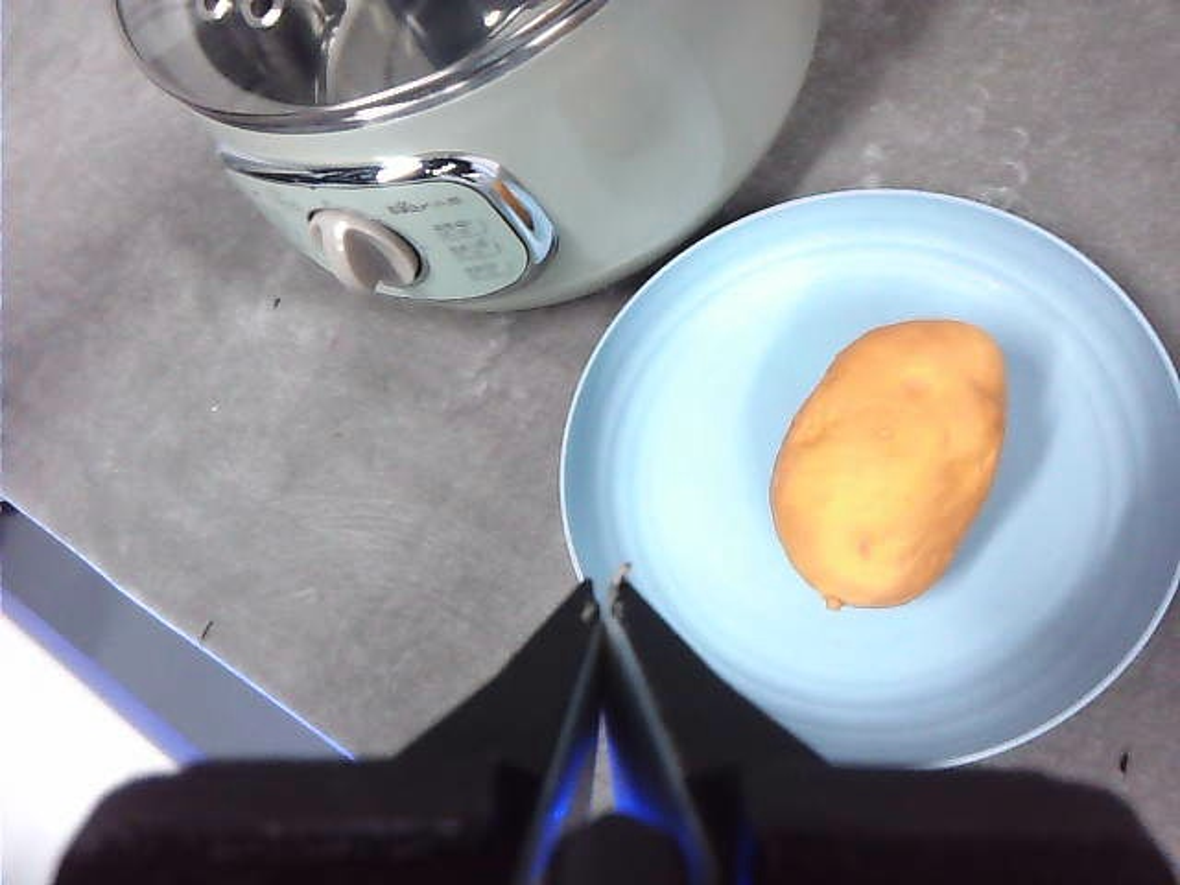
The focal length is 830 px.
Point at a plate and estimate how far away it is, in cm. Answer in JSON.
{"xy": [1055, 590], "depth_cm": 26.2}
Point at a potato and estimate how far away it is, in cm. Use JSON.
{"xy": [887, 461], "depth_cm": 23.7}
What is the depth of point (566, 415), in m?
0.343
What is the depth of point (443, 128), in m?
0.244
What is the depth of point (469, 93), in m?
0.236
